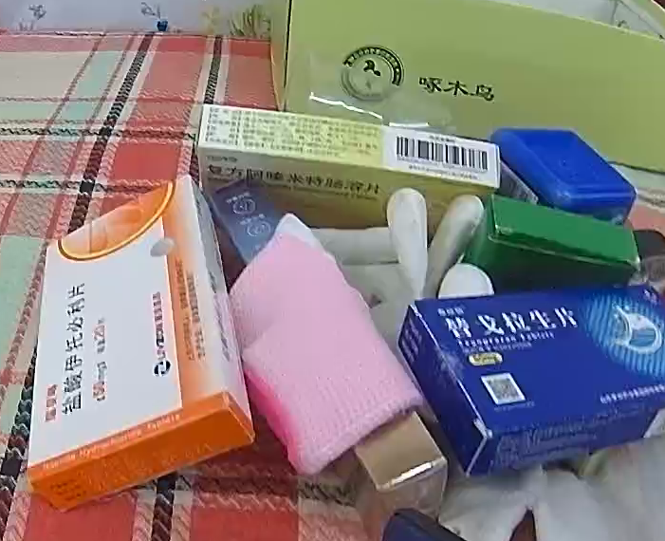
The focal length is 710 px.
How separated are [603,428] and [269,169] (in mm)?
152

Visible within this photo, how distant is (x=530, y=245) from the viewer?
0.242 meters

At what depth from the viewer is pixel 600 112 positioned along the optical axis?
40.4cm

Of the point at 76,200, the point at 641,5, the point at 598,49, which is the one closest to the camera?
the point at 76,200

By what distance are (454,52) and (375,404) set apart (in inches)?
9.77

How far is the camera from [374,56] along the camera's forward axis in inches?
14.70

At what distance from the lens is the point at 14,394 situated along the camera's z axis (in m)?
0.220

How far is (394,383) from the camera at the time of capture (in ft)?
0.640

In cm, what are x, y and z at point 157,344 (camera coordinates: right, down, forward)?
(-5.0, 2.1, 19.9)

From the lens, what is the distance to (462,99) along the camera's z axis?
39.4cm

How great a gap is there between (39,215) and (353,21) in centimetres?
19.0

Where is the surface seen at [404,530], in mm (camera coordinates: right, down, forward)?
(15, 47, 124)

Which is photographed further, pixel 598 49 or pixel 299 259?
pixel 598 49

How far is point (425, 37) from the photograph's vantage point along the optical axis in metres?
0.368

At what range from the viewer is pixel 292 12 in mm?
354

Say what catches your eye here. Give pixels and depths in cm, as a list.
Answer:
- orange box (136, 357): 19.8 cm

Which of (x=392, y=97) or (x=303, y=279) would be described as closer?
(x=303, y=279)

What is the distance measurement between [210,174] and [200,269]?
0.067 metres
